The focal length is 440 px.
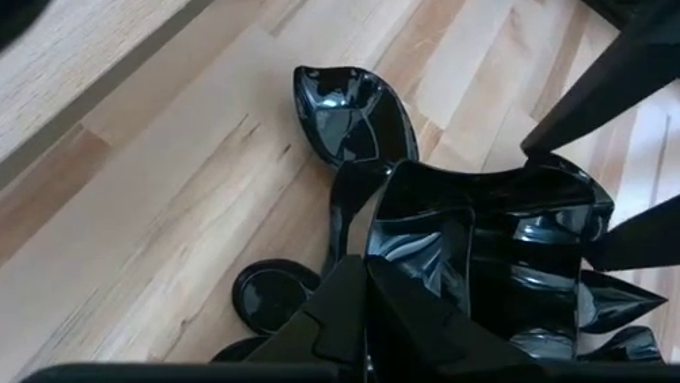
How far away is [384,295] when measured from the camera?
0.083 m

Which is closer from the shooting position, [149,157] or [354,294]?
[354,294]

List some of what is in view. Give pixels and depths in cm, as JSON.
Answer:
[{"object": "plate", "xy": [485, 259], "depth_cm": 14.3}]

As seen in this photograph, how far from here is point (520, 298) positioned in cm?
13.9

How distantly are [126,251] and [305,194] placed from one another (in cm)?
11.8

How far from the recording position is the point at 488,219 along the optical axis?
0.142 m

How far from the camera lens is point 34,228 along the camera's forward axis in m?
0.234

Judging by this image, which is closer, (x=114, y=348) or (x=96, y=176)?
(x=114, y=348)

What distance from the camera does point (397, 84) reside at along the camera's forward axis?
1.222ft

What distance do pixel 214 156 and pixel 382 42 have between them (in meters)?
0.187

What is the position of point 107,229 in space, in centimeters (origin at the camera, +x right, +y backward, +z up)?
(-13.5, -24.8, -2.2)

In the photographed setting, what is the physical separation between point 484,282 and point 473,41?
13.58 inches

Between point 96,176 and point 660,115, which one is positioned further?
point 660,115

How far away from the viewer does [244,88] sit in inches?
12.50

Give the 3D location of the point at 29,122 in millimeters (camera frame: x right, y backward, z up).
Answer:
(-85, -117, 19)

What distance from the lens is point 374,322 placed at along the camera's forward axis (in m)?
0.090

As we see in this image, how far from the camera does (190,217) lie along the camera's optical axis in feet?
0.881

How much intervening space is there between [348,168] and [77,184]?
164 mm
